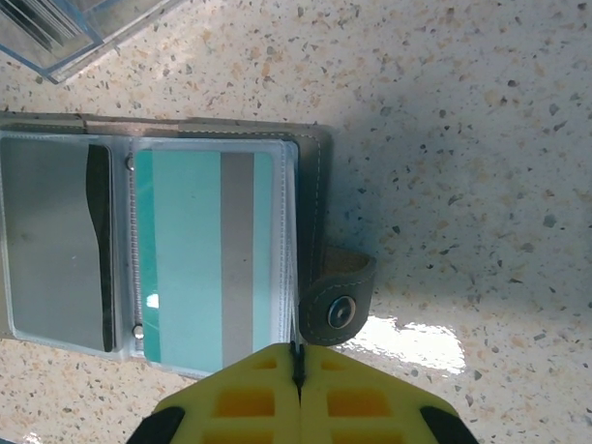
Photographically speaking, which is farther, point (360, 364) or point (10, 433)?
point (10, 433)

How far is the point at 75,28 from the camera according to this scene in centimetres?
13.7

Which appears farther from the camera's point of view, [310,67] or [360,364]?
[310,67]

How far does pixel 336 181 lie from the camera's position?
0.134 meters

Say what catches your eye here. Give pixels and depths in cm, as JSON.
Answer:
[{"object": "teal credit card", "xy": [182, 255], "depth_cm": 14.3}]

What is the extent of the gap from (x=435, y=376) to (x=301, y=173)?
87 millimetres

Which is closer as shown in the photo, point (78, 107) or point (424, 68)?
point (424, 68)

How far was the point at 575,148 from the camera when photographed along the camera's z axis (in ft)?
0.369

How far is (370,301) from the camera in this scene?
137 mm

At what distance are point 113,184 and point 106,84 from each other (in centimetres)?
4.2

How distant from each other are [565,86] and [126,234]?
157 millimetres

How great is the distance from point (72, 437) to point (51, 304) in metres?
0.080

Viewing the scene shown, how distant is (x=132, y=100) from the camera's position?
0.151 meters

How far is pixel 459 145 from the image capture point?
12.1 centimetres

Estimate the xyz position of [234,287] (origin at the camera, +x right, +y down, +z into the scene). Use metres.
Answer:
(-0.023, 0.024, 0.139)

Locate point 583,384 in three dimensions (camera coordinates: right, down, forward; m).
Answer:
(0.094, 0.053, 0.122)

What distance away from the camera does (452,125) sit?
0.121m

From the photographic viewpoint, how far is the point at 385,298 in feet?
0.444
